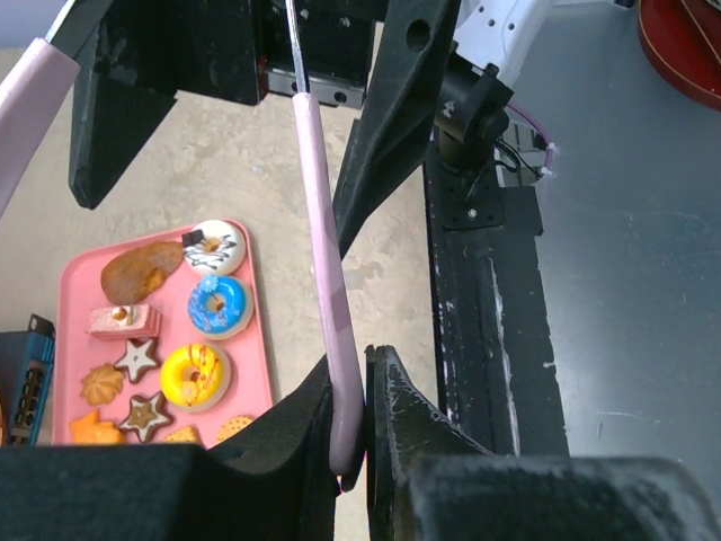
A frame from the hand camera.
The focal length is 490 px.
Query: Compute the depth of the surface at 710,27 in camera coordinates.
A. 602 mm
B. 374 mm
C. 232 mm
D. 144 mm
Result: A. 602 mm
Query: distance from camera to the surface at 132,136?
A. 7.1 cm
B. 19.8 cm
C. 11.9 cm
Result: B. 19.8 cm
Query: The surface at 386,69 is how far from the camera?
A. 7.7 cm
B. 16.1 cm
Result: B. 16.1 cm
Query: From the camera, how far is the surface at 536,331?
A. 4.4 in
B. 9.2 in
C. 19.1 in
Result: C. 19.1 in
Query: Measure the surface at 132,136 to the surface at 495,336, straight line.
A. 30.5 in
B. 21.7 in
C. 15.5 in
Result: C. 15.5 in
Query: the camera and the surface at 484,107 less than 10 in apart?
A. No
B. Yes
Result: A. No
